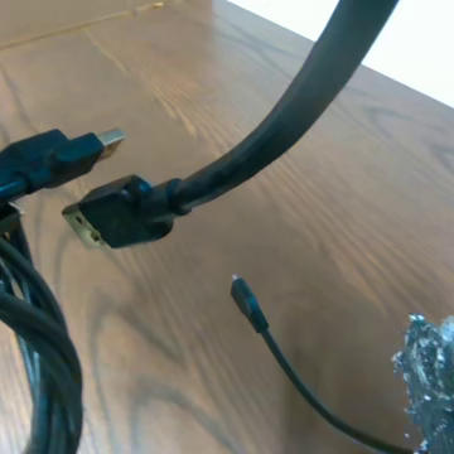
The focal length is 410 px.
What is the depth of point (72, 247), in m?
0.462
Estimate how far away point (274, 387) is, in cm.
34.0
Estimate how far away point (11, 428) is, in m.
0.332
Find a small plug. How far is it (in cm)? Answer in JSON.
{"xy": [244, 295], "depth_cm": 40.3}
